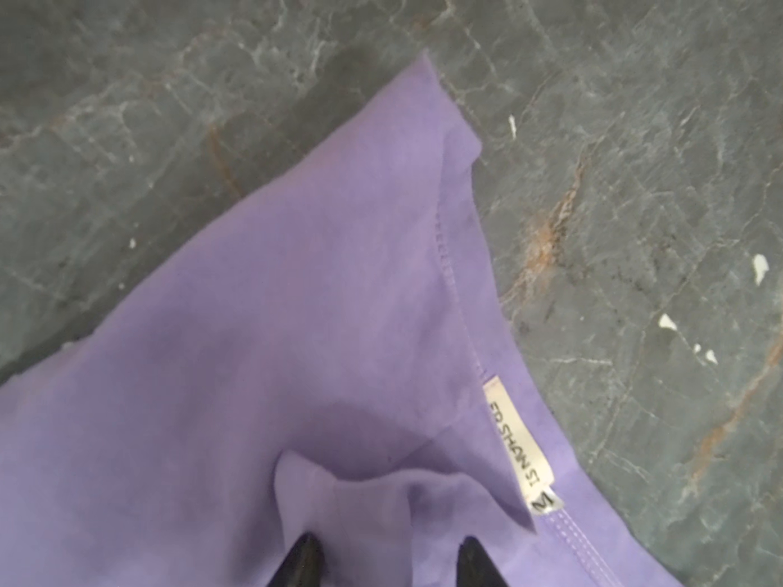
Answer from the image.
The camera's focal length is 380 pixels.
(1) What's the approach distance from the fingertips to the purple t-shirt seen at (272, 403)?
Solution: 0.9 inches
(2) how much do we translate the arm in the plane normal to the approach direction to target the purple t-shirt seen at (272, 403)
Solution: left 1.2 inches / up 1.0 inches
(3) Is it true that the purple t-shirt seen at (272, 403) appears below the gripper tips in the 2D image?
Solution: no
